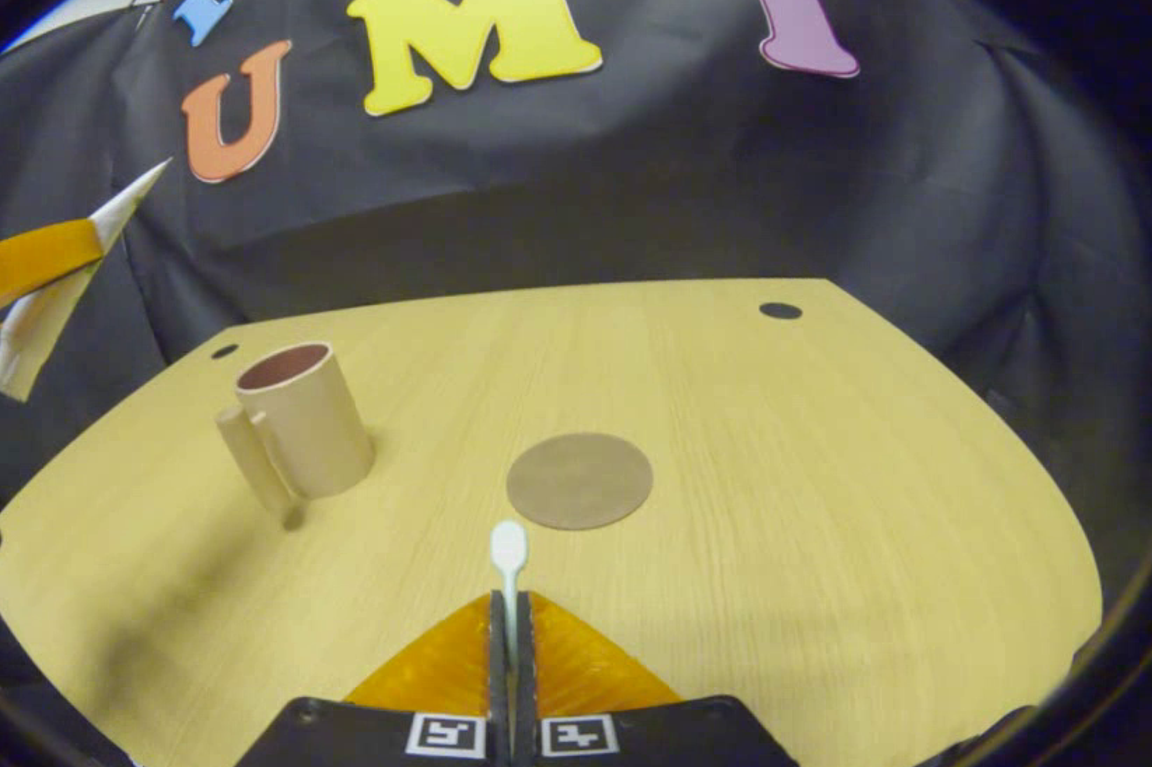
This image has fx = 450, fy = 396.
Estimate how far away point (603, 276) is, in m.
0.62
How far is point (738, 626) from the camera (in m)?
0.17
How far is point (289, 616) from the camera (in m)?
0.20
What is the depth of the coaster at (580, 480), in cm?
29.3
